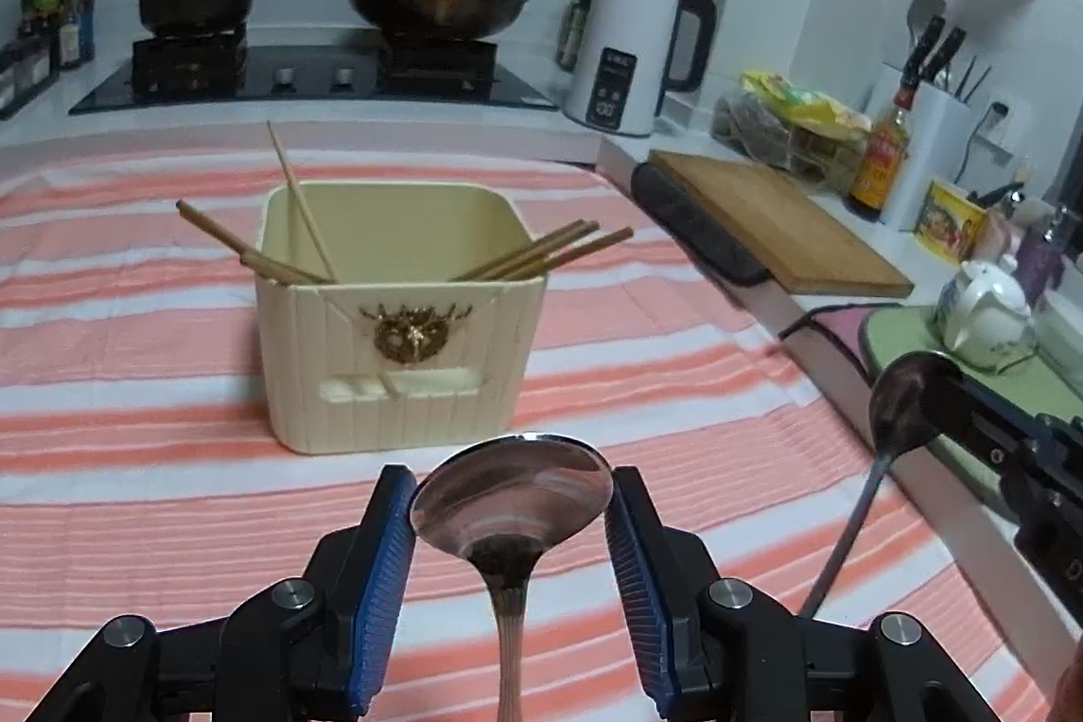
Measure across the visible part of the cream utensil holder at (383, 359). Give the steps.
Real size ≈ 15.2 cm
Edges: (258, 317), (537, 317)
Apparent size = 537 - 258 = 279 px
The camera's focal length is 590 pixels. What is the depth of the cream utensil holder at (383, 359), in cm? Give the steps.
Depth = focal length × real size / apparent size = 590 × 15.2 / 279 = 32.1 cm
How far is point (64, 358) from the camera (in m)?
0.350
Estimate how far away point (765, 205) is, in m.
0.639
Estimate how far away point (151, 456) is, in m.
0.309
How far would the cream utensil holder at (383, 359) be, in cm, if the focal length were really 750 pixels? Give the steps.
Depth = focal length × real size / apparent size = 750 × 15.2 / 279 = 40.9 cm
